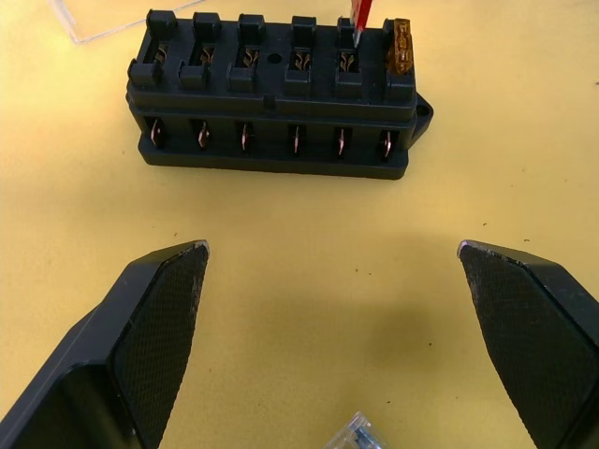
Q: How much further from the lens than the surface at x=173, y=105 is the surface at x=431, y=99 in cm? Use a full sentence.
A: Relative to the camera, the surface at x=431, y=99 is deeper than the surface at x=173, y=105 by 2.6 cm.
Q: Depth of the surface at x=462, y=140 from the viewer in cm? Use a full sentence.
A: Measured from the camera, the surface at x=462, y=140 is 13.1 cm away.
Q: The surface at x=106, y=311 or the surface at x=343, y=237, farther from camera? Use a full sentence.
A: Between the surface at x=106, y=311 and the surface at x=343, y=237, the greater distance from the camera belongs to the surface at x=343, y=237.
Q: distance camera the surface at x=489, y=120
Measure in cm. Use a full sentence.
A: The surface at x=489, y=120 sits 13.4 cm from the camera.
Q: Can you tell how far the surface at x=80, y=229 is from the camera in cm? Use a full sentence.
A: The range from the camera to the surface at x=80, y=229 is 11.9 cm.
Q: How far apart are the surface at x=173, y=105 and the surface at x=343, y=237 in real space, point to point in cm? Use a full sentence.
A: A straight line from the surface at x=173, y=105 to the surface at x=343, y=237 would be 6.6 cm long.
